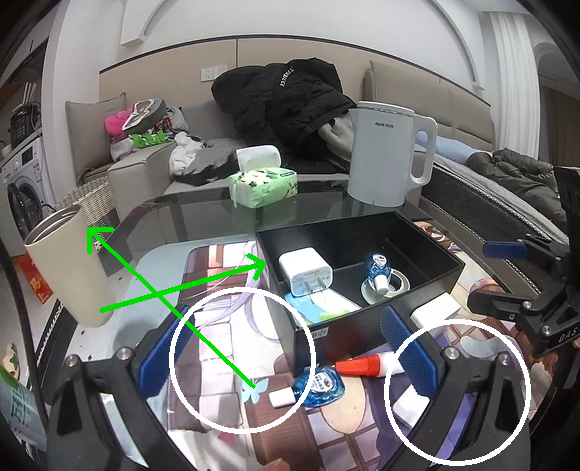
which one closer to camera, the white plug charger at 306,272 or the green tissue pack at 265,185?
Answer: The white plug charger
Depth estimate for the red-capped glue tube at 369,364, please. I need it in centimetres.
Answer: 14.9 centimeters
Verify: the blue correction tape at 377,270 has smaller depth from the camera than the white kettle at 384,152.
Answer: Yes
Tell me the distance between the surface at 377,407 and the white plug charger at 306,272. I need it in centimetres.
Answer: 13.7 centimeters
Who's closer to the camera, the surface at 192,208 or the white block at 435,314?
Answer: The white block at 435,314
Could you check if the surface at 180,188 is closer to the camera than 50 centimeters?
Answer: No
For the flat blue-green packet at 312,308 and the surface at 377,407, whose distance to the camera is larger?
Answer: The flat blue-green packet at 312,308
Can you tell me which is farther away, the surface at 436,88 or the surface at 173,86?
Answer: The surface at 436,88
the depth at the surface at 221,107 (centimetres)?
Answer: 103.2 centimeters
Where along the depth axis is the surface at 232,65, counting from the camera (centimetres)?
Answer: 105.6 centimeters
